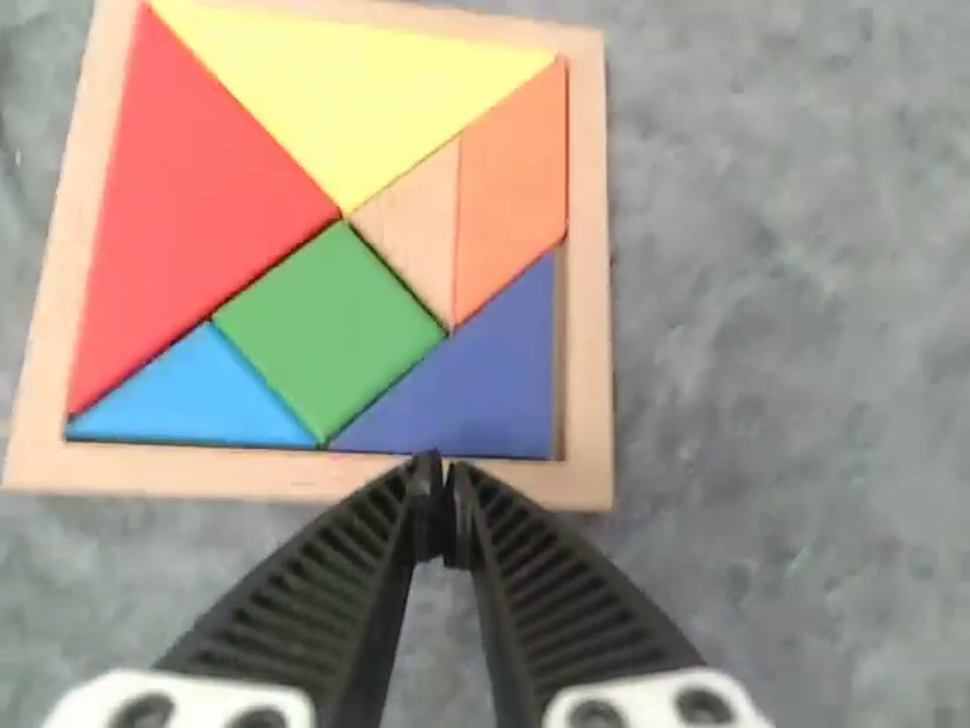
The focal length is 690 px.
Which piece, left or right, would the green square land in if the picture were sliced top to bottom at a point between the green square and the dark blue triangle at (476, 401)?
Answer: Left.
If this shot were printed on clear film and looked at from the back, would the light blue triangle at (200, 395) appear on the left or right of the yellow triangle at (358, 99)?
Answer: Right.
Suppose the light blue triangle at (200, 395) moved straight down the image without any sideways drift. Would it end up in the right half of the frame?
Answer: No.
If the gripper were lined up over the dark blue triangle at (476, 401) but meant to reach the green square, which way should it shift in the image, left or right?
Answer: Left.
